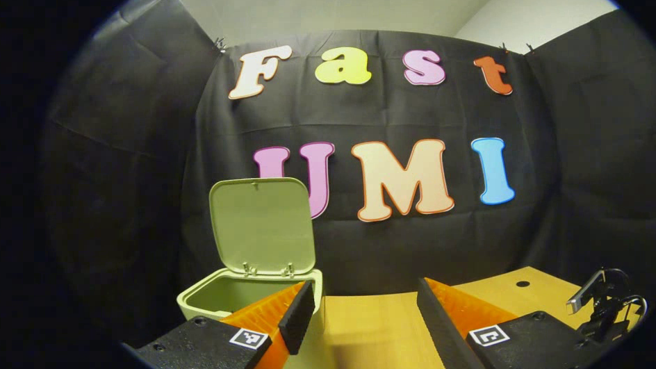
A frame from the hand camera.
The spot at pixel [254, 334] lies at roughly 70 mm from the camera.
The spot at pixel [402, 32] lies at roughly 776 mm from the camera.
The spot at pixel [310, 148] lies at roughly 754 mm from the camera.
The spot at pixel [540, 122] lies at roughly 618 mm from the camera.
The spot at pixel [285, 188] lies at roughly 368 mm from the camera.
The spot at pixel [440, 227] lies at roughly 673 mm from the camera.
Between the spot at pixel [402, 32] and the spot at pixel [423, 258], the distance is 1122 mm.
